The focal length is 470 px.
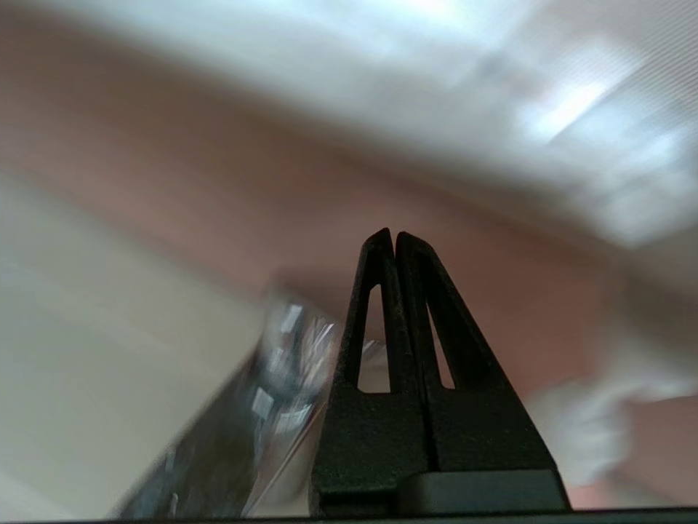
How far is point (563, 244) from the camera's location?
23.6cm

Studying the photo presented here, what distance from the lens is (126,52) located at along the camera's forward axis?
0.878 feet

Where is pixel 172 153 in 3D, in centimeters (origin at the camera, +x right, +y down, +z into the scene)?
(-10.8, -6.6, 29.0)

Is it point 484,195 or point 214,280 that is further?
point 214,280

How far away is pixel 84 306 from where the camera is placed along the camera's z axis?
0.354 meters

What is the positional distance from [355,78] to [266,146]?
0.065 meters

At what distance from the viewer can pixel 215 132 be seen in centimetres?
27.3

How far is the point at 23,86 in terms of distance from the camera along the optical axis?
0.302 metres

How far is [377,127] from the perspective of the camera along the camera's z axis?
0.790ft

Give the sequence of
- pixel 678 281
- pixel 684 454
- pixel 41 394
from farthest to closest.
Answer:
pixel 41 394
pixel 684 454
pixel 678 281

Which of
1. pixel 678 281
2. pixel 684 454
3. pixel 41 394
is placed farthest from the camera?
pixel 41 394

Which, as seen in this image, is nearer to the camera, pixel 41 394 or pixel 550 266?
pixel 550 266

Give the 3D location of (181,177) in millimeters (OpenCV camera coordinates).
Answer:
(-105, -53, 296)

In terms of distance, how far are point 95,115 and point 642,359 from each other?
35.3cm

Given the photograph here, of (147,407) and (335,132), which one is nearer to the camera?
(335,132)

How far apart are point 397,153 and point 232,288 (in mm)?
155

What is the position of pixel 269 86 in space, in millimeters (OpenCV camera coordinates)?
(-43, -94, 252)

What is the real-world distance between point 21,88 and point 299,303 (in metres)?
0.224

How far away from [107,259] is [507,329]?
272 millimetres

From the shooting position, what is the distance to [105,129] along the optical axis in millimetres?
298

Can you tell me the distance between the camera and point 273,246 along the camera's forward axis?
298 mm

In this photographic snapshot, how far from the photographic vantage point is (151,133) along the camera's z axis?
0.287m
